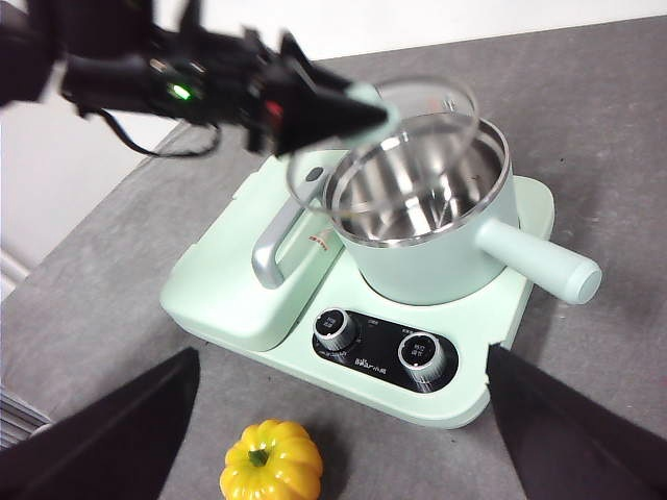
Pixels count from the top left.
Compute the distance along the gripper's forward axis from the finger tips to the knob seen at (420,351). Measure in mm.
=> 198
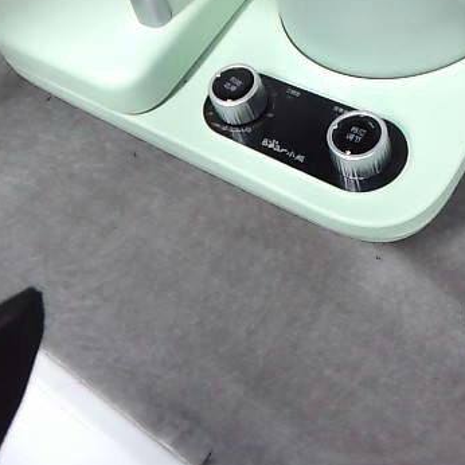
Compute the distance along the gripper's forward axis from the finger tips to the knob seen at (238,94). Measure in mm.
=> 248
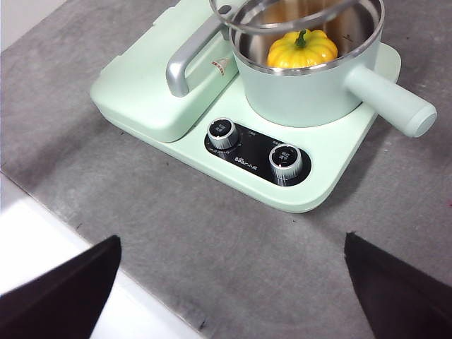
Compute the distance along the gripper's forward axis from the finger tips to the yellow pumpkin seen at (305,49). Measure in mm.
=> 275
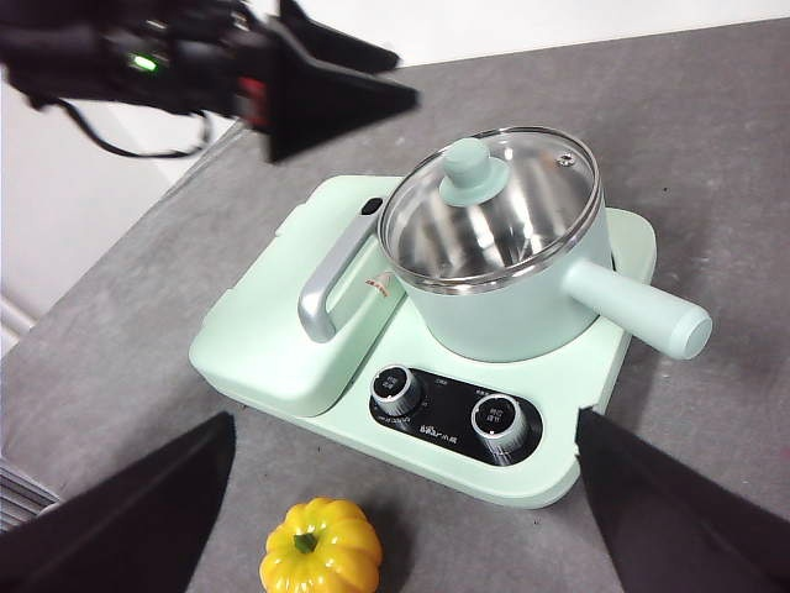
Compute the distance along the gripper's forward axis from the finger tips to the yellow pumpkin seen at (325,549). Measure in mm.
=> 177
